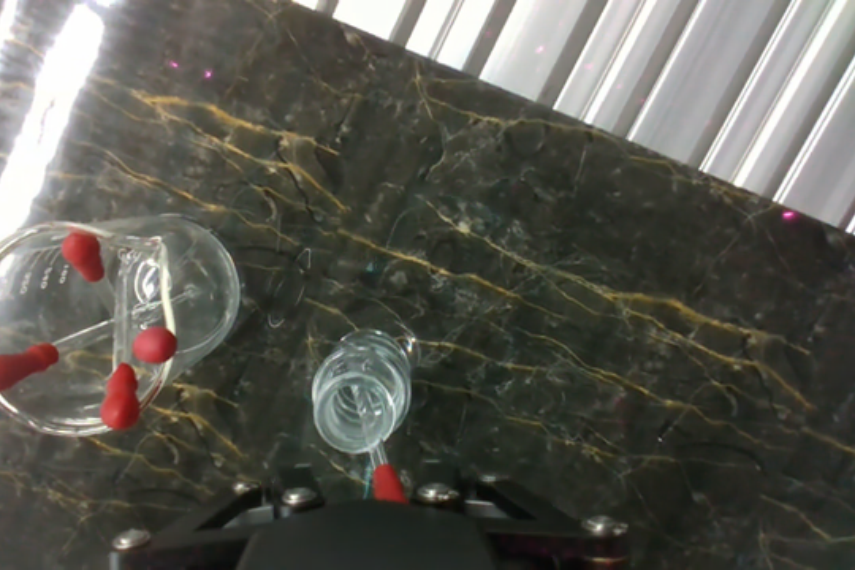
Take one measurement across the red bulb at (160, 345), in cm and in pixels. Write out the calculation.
True span ≈ 1.5 cm
Opposite edges: (133, 345), (176, 345)
Span in the image = 176 - 133 = 43 px
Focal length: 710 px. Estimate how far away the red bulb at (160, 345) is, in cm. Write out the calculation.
Depth = focal length × true span / span in the image = 710 × 1.5 / 43 = 24.8 cm
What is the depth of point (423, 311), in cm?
37.5
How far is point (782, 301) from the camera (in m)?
0.360
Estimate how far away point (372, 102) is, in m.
0.363
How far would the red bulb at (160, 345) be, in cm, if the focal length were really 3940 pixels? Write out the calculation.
Depth = focal length × true span / span in the image = 3940 × 1.5 / 43 = 137.4 cm
